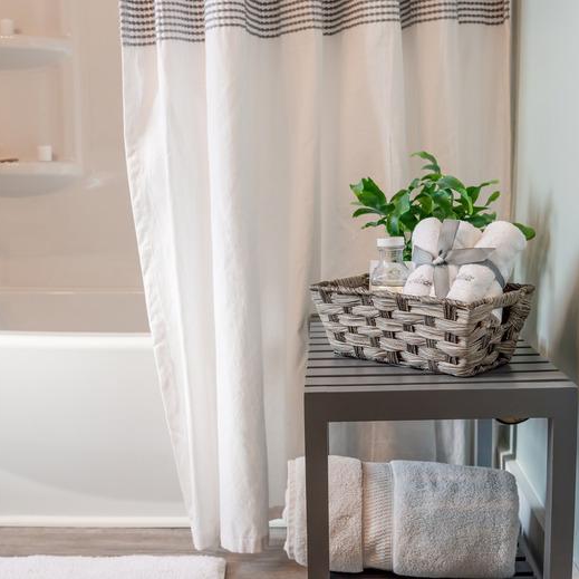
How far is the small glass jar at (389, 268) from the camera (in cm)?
125.3
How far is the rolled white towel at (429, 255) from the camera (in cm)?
118.1
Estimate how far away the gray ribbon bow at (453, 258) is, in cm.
115.3
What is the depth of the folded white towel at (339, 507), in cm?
130.8
